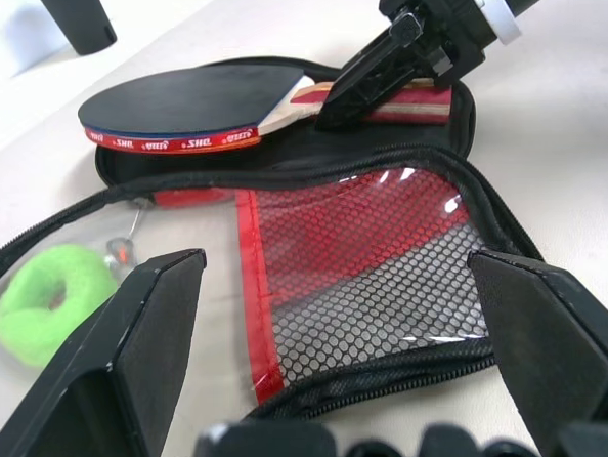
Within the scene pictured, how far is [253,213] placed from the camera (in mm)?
206

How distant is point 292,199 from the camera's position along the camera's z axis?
0.683 feet

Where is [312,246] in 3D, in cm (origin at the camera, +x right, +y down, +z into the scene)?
(0.4, 0.8, 18.3)

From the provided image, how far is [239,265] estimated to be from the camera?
7.54 inches

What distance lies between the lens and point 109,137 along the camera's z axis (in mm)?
228

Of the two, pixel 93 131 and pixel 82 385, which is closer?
pixel 82 385

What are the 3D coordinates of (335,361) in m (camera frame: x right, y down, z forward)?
(0.011, 0.045, 0.136)

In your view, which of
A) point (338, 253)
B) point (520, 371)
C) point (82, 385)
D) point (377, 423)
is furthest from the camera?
point (338, 253)

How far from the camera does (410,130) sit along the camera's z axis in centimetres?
24.2

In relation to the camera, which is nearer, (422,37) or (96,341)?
(96,341)

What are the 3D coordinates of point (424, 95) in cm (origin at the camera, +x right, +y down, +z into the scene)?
(7.0, -7.8, 23.5)

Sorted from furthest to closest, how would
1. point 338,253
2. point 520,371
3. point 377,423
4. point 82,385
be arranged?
point 338,253 → point 377,423 → point 520,371 → point 82,385

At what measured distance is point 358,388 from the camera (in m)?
0.128

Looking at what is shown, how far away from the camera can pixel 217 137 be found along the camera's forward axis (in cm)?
22.2

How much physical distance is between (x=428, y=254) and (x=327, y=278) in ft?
0.141

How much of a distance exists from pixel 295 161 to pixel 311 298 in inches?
4.20

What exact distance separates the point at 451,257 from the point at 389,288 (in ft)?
0.099

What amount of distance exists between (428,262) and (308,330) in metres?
0.056

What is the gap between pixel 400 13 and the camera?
0.203 metres

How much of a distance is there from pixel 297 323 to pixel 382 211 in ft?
0.226

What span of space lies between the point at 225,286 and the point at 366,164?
93 millimetres

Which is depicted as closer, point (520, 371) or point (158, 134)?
point (520, 371)

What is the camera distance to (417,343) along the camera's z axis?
135 millimetres
